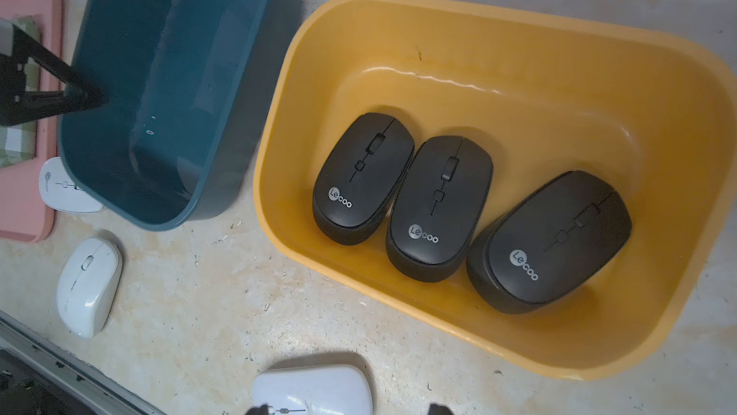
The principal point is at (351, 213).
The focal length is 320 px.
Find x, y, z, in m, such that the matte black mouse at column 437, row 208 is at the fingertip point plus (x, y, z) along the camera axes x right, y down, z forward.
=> 0.058, -0.061, 0.120
